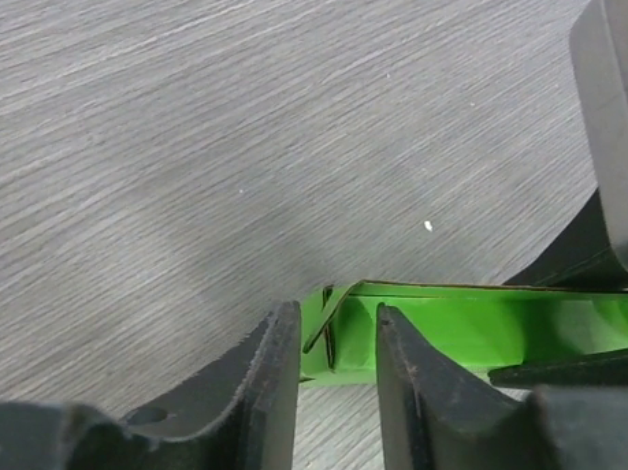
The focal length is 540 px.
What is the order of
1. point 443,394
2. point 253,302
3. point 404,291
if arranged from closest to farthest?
1. point 443,394
2. point 404,291
3. point 253,302

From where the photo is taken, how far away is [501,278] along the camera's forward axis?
27.7 centimetres

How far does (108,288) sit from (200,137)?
7.7cm

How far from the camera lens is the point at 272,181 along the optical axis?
0.250m

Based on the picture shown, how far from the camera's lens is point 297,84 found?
10.53 inches

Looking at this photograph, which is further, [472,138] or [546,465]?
[472,138]

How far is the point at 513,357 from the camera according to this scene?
0.563 feet

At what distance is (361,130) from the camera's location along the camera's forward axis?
0.894 ft

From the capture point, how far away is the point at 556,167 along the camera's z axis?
310 millimetres

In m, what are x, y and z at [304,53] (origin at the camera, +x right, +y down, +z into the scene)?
(-0.004, -0.091, 0.273)

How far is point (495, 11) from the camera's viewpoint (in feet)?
1.069

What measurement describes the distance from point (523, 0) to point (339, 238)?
211 mm

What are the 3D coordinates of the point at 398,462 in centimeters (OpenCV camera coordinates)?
(1.4, 3.7, 8.5)

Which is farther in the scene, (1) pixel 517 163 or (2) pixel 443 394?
(1) pixel 517 163

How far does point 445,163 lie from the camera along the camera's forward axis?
0.931 feet

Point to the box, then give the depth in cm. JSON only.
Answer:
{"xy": [498, 327], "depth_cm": 17.0}

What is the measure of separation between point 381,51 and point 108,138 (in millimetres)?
147

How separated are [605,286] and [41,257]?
0.672ft
